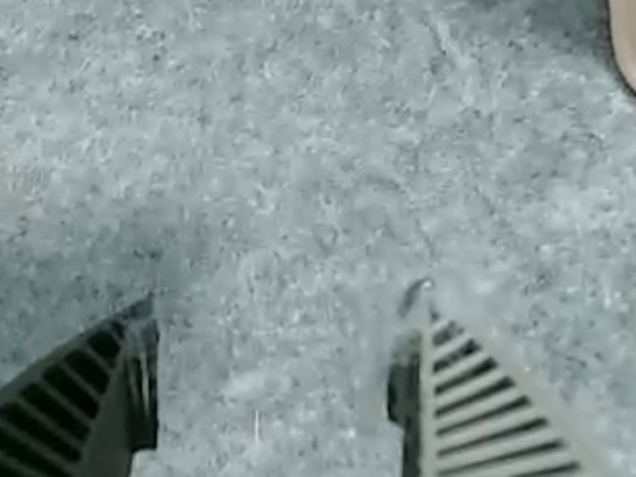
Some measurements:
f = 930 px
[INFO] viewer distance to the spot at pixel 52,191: 8.0 inches.
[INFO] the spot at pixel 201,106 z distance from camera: 8.0 inches.
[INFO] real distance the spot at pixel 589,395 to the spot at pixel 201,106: 3.8 inches.
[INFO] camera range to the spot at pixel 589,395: 7.2 inches.
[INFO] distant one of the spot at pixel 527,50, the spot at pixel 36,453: The spot at pixel 527,50.
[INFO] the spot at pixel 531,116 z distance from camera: 7.6 inches.
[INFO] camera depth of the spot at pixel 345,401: 7.4 inches.
